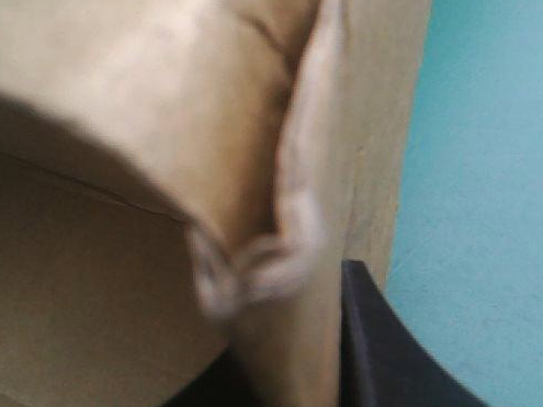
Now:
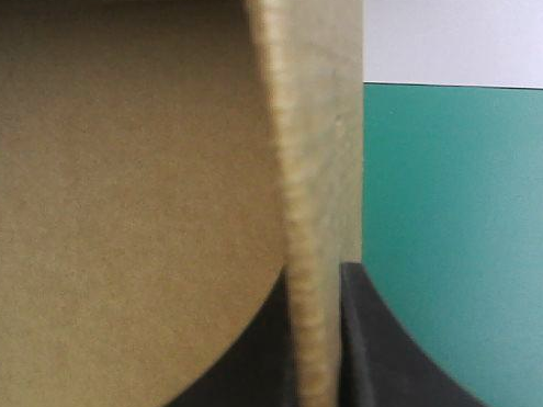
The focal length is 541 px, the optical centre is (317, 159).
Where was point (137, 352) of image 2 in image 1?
out of view
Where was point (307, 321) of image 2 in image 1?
moved
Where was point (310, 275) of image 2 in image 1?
moved
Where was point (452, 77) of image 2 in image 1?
out of view
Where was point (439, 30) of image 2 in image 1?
out of view
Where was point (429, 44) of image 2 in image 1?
out of view
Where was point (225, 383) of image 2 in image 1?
on the gripper
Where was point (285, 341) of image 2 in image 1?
on the gripper
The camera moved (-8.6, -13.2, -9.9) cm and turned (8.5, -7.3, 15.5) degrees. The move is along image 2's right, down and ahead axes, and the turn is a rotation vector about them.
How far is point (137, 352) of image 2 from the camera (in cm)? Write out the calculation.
Match in image 1: out of view, so can't triangulate
Estimated depth: about 19.9 cm
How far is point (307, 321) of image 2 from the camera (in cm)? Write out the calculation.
Match in image 1: it moved, so can't triangulate
Estimated depth: about 8.0 cm
